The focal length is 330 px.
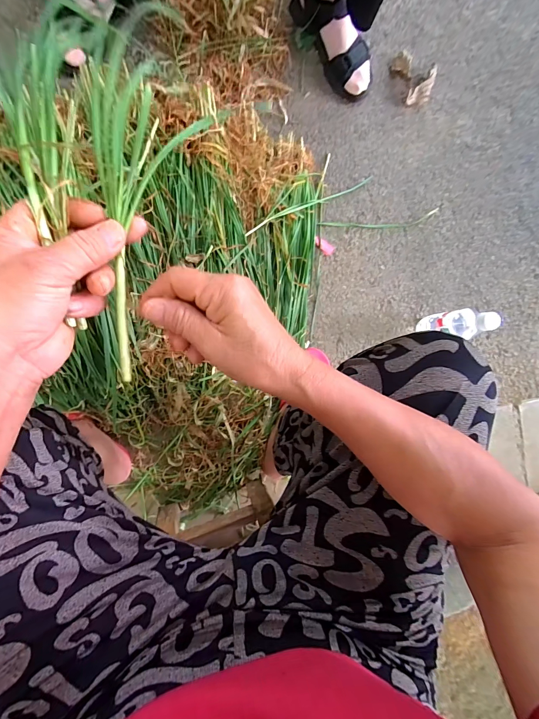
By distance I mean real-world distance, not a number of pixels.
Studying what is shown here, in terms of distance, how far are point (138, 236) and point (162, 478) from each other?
50.0 centimetres

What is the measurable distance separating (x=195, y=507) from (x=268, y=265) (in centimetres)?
48.3

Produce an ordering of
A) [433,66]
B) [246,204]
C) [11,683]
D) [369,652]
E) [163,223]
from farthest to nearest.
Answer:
[433,66] → [246,204] → [163,223] → [369,652] → [11,683]

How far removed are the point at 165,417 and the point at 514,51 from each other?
1010 millimetres

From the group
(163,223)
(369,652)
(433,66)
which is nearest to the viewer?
(369,652)

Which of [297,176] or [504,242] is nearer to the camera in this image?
[297,176]

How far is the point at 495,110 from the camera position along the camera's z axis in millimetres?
720

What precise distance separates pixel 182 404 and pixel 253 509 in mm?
224

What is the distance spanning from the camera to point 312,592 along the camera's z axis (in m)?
0.299

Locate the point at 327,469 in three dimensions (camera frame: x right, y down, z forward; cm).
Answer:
(5.7, 11.1, 32.9)

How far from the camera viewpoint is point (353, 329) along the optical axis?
0.693 meters

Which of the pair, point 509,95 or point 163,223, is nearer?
point 163,223

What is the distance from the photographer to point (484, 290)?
0.714 m

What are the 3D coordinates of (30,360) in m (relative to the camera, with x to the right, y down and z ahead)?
(-0.136, 0.001, 0.181)

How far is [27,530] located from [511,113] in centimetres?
104.2

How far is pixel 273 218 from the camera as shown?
61.2 cm

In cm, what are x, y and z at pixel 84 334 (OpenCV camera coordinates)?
(-28.5, -3.8, 49.6)

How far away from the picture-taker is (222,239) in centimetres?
56.4

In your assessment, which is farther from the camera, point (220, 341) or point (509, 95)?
point (509, 95)

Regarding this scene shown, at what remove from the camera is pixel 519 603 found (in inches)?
7.96

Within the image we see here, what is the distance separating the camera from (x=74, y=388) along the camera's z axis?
52.8cm

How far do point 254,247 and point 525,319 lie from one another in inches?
22.54

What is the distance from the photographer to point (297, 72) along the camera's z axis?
65.9 centimetres
